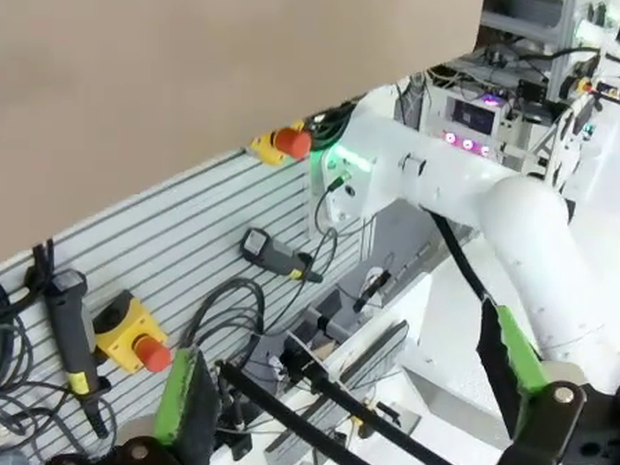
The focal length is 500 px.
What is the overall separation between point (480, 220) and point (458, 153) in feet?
0.400

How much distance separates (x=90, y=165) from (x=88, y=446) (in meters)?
0.510

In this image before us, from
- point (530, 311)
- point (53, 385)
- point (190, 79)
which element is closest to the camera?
point (190, 79)

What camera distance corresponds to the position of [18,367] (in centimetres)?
50.7

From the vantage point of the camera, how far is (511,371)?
0.116 m

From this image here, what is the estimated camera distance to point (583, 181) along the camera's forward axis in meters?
2.324

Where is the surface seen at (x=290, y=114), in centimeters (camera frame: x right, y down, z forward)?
(-2.1, -12.7, 53.2)

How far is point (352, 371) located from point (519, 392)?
3.169 feet

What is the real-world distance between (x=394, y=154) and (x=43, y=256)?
1.732ft

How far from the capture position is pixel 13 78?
0.290 m

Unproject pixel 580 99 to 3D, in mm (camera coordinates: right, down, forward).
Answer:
(1397, -672, 2273)

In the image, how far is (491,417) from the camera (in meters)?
0.874

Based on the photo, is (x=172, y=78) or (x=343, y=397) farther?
(x=343, y=397)

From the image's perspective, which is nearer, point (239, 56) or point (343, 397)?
point (239, 56)

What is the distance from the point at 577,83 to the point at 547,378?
2.581 metres

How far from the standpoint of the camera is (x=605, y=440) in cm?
9.2

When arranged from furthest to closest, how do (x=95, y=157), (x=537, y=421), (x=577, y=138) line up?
(x=577, y=138) → (x=95, y=157) → (x=537, y=421)

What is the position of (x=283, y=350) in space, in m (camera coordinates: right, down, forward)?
(-0.054, 0.242, 1.012)

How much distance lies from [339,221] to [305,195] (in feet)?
0.335

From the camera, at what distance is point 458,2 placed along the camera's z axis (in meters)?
0.701

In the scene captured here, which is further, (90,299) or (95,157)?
(90,299)

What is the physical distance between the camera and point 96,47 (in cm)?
32.9

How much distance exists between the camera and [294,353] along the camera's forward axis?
0.999 m
